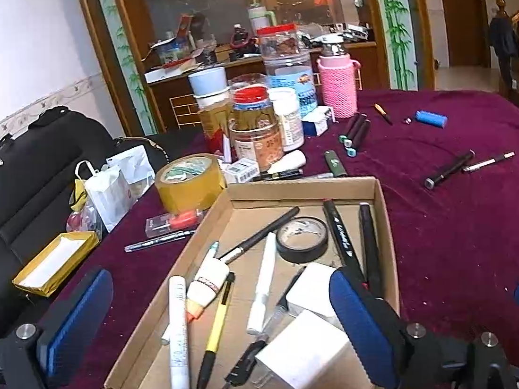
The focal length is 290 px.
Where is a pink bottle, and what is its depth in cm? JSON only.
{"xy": [337, 87], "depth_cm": 56.6}
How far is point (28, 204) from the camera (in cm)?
100.1
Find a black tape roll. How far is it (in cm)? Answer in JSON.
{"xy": [302, 240], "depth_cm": 30.7}
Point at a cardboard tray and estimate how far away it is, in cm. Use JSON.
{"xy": [384, 228], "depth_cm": 25.8}
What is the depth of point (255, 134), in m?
0.446
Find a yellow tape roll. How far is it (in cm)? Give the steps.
Pixel: (190, 181)
Endpoints: (159, 196), (222, 172)
Size in the image = sqrt((222 - 159)**2 + (196 - 172)**2) = 67 px
Physical size ~ 10.3 cm
Distance = focal length * physical size / size in the image = 290 * 10.3 / 67 = 44.6 cm
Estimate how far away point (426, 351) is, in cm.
5.5
